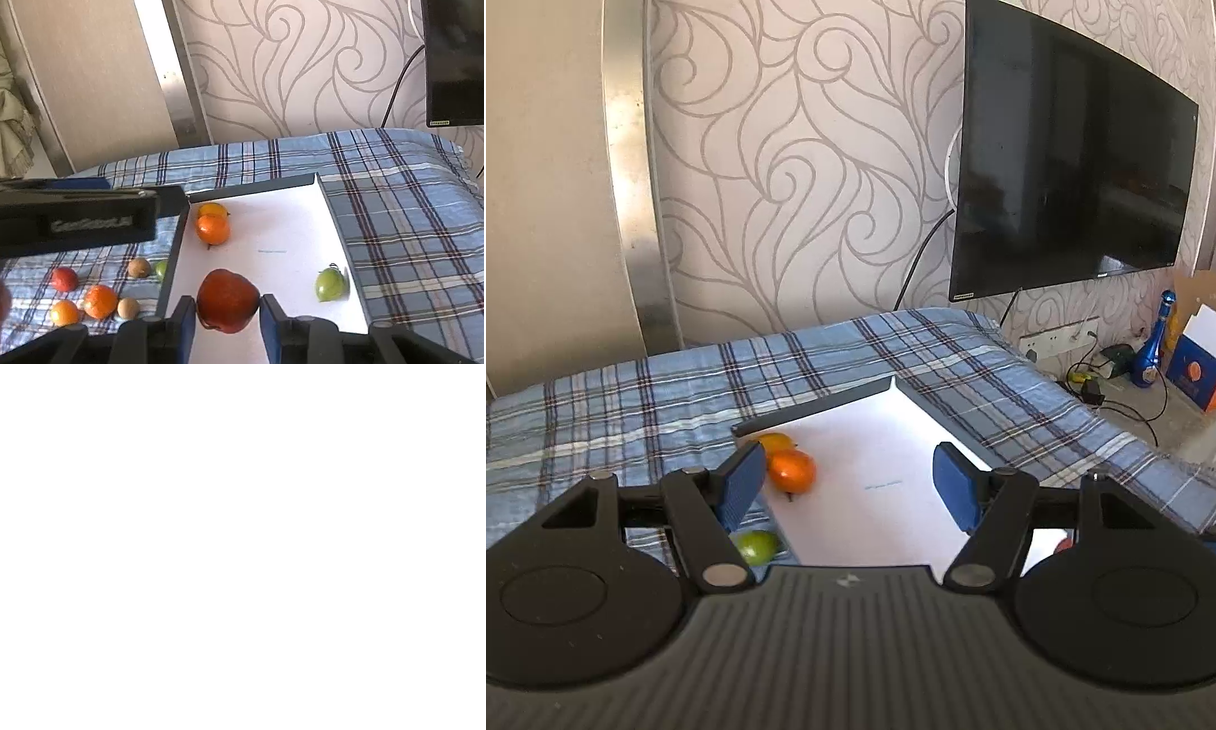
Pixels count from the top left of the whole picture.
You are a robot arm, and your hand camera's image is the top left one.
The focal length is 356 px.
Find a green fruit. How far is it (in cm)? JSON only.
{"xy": [330, 286], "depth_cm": 30.3}
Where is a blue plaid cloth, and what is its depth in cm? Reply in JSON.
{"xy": [410, 220], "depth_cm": 38.1}
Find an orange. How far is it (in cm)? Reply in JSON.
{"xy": [100, 300], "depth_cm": 35.7}
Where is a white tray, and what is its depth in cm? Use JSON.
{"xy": [281, 220], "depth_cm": 43.1}
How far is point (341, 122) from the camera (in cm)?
70.1
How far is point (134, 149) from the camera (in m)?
0.750
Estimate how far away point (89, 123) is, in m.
0.724
